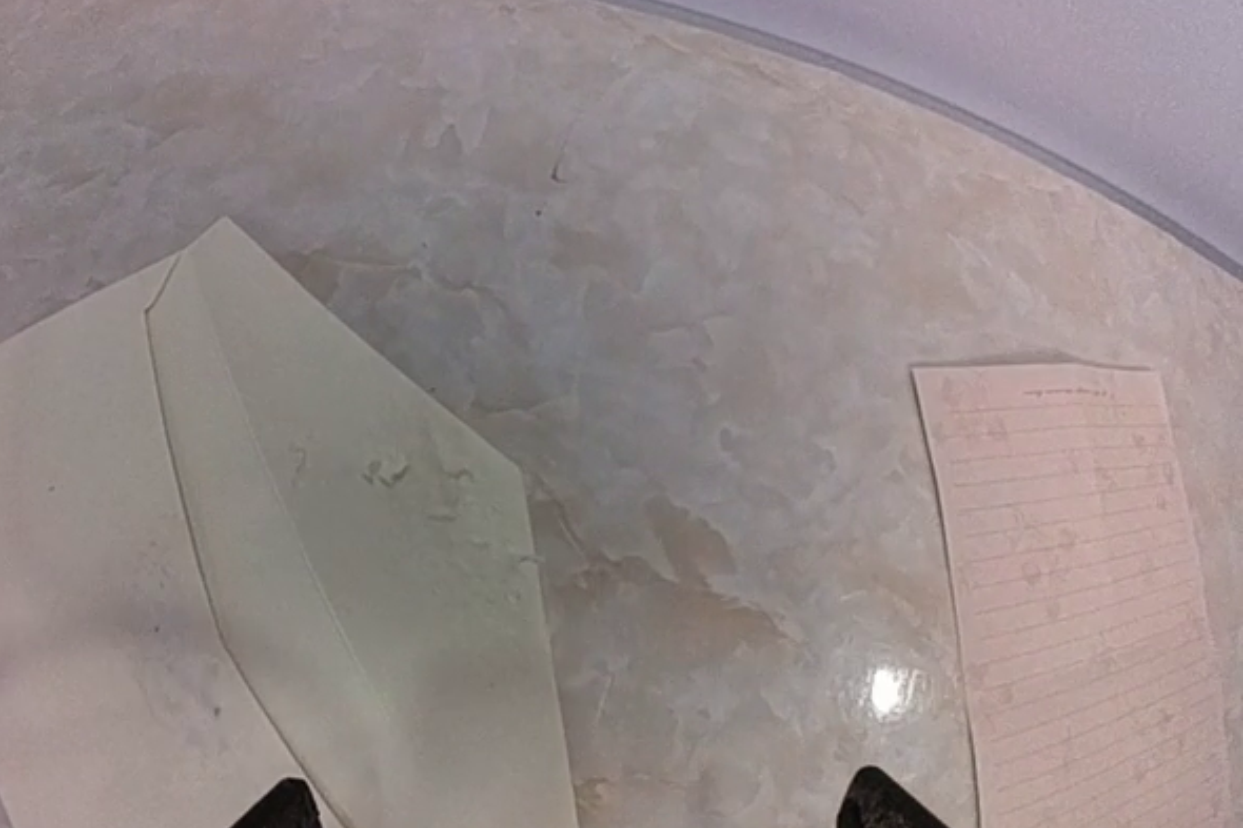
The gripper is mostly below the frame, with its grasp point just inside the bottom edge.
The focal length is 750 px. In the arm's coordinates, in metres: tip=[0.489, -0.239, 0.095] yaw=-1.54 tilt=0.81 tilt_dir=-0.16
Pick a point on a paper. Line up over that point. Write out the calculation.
Paper: at (1090, 677)
Going straight down, the gripper lands at: (516, 767)
Gap right in the picture ≈ 0.190 m
Gap up in the picture ≈ 0.007 m
Picture right, in the arm's axes = (cos(yaw), sin(yaw)) = (cos(-1.54), sin(-1.54)) = (0.031, -1.000)
Picture up, in the arm's axes = (-sin(yaw), cos(yaw)) = (1.000, 0.031)
Move = gap right * picture right + gap up * picture up = 0.190 * (0.031, -1.000) + 0.007 * (1.000, 0.031) = (0.013, -0.190) m
Target = tip + move = (0.489, -0.239) + (0.013, -0.190) = (0.502, -0.429) m
Length of the move = sqrt(0.013^2 + (-0.190)^2) = 0.190 m
Lined up already (within 0.02 m)? 0.190 >= 0.02, so no
